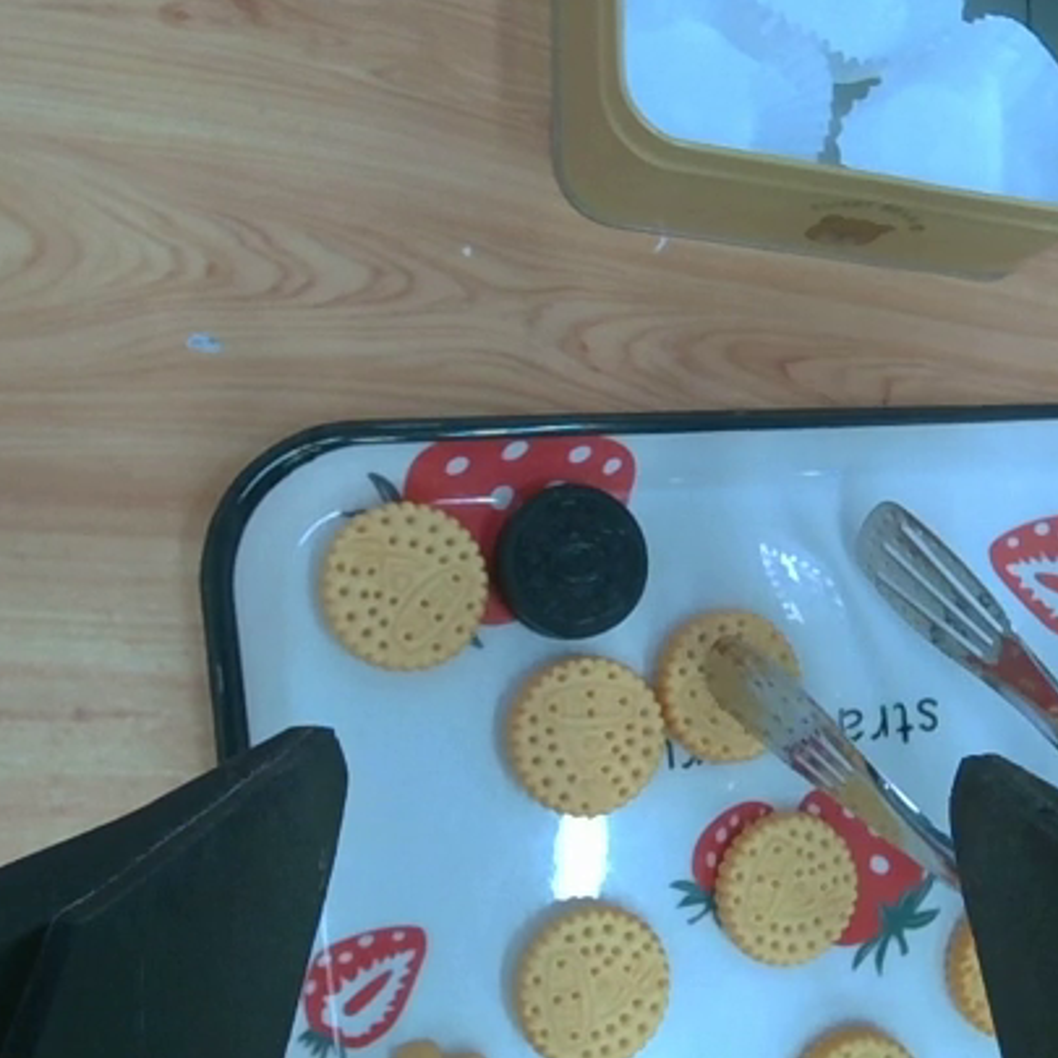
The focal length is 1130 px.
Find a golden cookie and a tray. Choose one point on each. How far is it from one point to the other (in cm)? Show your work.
Golden cookie: at (408, 573), depth ≈ 31.9 cm
Tray: at (753, 484), depth ≈ 36.8 cm
Gap across the image ≈ 10.7 cm
Depth gap = 36.8 - 31.9 = 4.9 cm
Distance = √(gap across the image² + depth gap²) = √(10.7² + 4.9²) = 11.8 cm
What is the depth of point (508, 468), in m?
0.334
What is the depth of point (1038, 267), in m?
0.420
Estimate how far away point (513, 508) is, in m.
0.337
